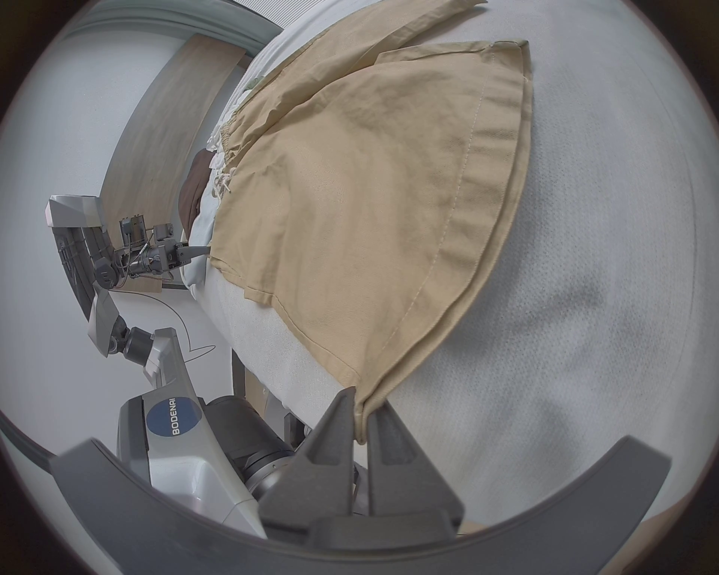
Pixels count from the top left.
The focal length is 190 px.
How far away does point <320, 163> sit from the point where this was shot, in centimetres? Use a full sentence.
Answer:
From the viewpoint of this photo, point <320, 163> is 14.0 centimetres away.
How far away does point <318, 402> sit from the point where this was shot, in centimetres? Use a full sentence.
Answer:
From the viewpoint of this photo, point <318, 402> is 14.3 centimetres away.
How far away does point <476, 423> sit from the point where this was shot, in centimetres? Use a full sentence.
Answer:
From the viewpoint of this photo, point <476, 423> is 7.6 centimetres away.
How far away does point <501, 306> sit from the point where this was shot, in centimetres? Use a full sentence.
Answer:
From the viewpoint of this photo, point <501, 306> is 7.4 centimetres away.
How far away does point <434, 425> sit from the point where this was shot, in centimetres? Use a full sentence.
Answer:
From the viewpoint of this photo, point <434, 425> is 8.9 centimetres away.
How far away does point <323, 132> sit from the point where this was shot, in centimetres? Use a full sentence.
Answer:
From the viewpoint of this photo, point <323, 132> is 14.3 centimetres away.
